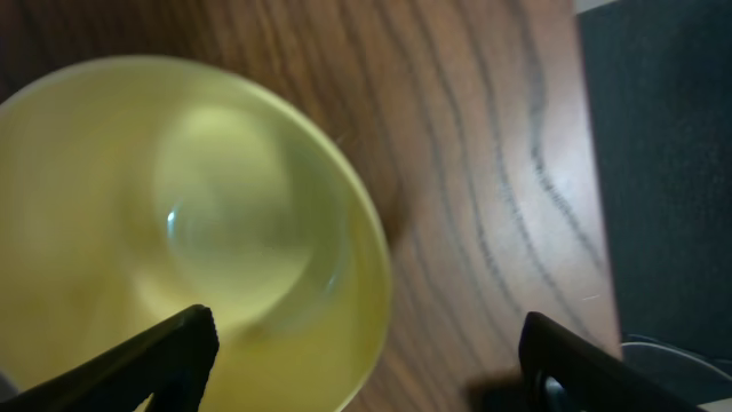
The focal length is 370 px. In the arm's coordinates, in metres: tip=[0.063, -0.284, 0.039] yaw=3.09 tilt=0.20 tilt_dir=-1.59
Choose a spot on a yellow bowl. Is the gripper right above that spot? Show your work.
Yellow bowl: at (57, 302)
Going straight down, the gripper lands at: (363, 277)
Offset right in the picture ≈ -0.092 m
Offset up in the picture ≈ 0.000 m
Picture right, in the arm's axes = (cos(yaw), sin(yaw)) = (cos(3.09), sin(3.09)) = (-0.999, 0.052)
Picture up, in the arm's axes = (-sin(yaw), cos(yaw)) = (-0.052, -0.999)
Move = offset right * picture right + offset up * picture up = -0.092 * (-0.999, 0.052) + 0.000 * (-0.052, -0.999) = (0.092, -0.005) m
Goal = tip + move = (0.063, -0.284) + (0.092, -0.005) = (0.155, -0.289) m
Distance to move = sqrt(0.092^2 + (-0.005)^2) = 0.092 m
Lined up (within 0.02 m)? 0.092 >= 0.02, so no
